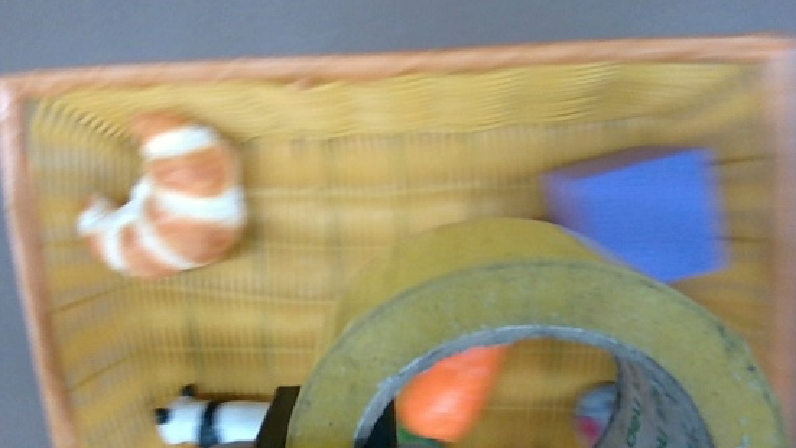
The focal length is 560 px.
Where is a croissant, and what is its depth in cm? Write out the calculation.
Position in the image: (181, 220)
Edges: (132, 276), (213, 130)
Size in the image = sqrt((213 - 132)^2 + (276 - 130)^2) = 167 px
True size ≈ 9.7 cm
Depth = focal length * true size / size in the image = 560 * 9.7 / 167 = 32.5 cm
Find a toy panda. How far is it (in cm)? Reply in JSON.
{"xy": [191, 419], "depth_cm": 35.0}
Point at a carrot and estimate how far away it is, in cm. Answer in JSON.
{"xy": [441, 403], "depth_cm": 32.1}
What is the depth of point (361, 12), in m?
0.329
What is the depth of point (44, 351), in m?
0.316
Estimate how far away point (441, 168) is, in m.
0.337
